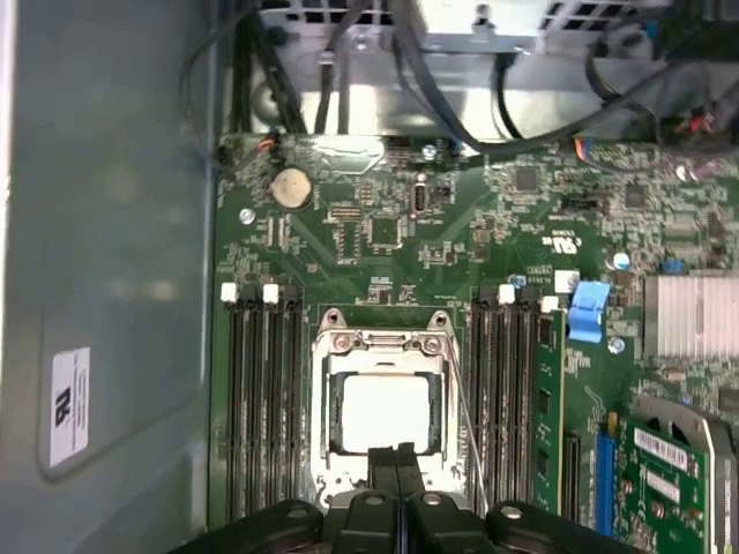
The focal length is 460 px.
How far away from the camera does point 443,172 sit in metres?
0.240

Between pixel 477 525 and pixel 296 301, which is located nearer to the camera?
pixel 477 525

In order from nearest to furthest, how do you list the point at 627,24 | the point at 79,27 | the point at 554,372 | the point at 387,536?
1. the point at 387,536
2. the point at 79,27
3. the point at 554,372
4. the point at 627,24

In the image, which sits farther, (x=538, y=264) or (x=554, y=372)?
(x=538, y=264)

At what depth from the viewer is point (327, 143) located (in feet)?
0.789

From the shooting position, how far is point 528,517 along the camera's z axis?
0.103 meters

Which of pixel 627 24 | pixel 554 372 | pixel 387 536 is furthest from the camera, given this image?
pixel 627 24

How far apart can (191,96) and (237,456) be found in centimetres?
17.7

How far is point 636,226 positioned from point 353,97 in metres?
0.168

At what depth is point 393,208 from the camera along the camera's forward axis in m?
0.240

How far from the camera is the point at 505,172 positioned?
24.0cm

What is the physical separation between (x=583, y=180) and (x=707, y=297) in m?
0.085

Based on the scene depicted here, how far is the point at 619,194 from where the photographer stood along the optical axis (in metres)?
0.240

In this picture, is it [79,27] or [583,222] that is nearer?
[79,27]

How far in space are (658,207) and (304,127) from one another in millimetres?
194

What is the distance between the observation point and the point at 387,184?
240mm

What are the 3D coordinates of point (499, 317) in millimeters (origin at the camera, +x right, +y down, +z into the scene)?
(67, 18, 233)

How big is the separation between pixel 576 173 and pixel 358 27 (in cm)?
14.2

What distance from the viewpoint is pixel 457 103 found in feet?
0.835

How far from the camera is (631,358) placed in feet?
0.781

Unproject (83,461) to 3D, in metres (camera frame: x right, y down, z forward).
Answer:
(-0.084, 0.053, 0.134)

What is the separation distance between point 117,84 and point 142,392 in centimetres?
10.8

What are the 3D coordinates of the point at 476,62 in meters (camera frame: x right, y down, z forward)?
(0.061, -0.123, 0.255)
